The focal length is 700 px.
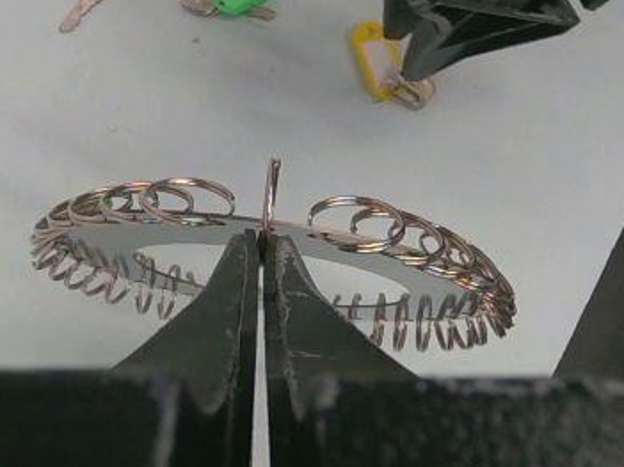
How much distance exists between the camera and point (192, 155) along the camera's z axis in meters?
0.366

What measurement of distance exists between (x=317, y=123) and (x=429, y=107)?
6.2cm

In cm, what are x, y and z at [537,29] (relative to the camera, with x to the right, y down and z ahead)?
(9.2, -8.4, 28.2)

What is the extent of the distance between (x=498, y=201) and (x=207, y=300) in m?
0.284

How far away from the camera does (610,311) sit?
0.361 metres

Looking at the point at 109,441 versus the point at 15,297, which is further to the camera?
the point at 15,297

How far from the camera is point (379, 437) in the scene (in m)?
0.034

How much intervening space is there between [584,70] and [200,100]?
0.213m

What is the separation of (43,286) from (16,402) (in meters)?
0.337

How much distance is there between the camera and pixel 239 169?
365 millimetres

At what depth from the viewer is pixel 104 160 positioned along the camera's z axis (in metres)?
0.364

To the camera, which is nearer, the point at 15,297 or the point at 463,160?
the point at 15,297

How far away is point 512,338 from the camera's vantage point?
34.9 centimetres

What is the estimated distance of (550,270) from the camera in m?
0.358

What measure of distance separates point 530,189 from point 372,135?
0.087 meters

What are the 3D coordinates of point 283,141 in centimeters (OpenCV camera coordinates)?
(-1.6, -5.0, 37.0)

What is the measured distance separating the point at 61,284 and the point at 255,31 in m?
0.174

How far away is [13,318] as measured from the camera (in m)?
0.344

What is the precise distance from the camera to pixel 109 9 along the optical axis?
38.6 centimetres

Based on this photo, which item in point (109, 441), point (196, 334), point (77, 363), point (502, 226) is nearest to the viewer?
point (109, 441)

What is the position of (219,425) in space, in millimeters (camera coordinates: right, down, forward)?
(-6, 12, 45)

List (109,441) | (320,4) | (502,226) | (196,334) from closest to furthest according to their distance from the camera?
(109,441)
(196,334)
(502,226)
(320,4)

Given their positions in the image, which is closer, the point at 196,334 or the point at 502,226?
the point at 196,334
